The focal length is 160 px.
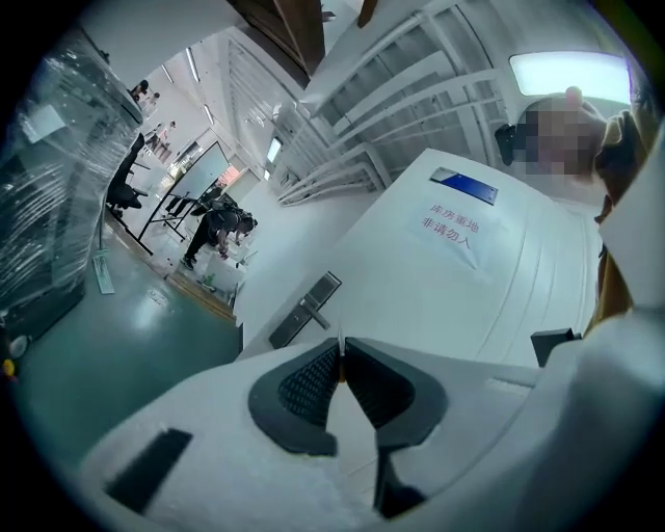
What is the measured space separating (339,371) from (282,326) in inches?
18.86

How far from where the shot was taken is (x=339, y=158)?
5.238ft

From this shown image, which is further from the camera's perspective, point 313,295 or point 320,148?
point 320,148

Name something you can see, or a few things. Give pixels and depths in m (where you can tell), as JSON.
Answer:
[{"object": "lock plate", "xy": [307, 309], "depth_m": 0.479}, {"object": "key", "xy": [341, 348]}]

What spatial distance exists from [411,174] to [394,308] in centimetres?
60.2

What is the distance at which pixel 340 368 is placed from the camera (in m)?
0.10

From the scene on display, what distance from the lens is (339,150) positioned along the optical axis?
1.56m

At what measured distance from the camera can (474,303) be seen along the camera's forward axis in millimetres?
334

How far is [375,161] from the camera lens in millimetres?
1262

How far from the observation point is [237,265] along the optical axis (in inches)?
103.45

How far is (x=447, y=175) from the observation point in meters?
0.54

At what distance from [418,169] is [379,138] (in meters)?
0.83

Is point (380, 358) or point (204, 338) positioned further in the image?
point (204, 338)

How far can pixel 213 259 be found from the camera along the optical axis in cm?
220.6

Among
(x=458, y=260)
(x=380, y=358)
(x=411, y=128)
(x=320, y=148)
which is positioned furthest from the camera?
(x=320, y=148)

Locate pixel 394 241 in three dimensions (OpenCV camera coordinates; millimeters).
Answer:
(205, -80, 508)

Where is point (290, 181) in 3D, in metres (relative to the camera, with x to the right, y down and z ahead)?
(-1.115, -2.170, 3.694)

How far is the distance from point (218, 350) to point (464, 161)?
218.9 centimetres
